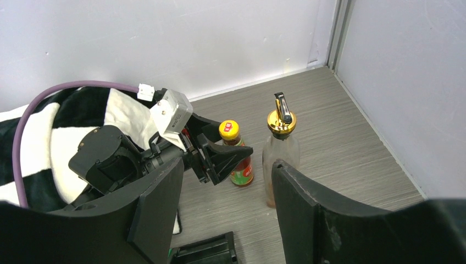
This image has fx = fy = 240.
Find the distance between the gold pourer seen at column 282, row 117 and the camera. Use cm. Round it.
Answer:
27
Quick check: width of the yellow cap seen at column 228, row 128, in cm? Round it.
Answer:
3
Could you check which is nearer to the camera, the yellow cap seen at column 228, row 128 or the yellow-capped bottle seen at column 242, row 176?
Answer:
yellow cap
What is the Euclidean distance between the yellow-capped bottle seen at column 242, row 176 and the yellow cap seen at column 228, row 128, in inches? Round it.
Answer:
5
